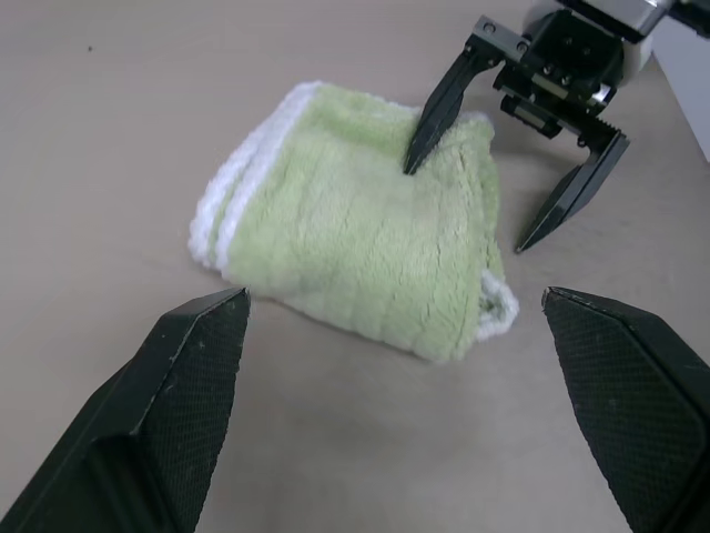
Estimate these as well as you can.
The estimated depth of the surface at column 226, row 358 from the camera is 8.8 centimetres.
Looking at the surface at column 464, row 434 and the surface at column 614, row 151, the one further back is the surface at column 614, row 151.
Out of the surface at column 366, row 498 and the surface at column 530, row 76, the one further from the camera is the surface at column 530, row 76.
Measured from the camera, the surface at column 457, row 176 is 20.5 centimetres away.
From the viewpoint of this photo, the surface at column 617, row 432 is 7.3 centimetres away.
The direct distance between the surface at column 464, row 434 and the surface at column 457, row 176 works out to 11.4 centimetres.
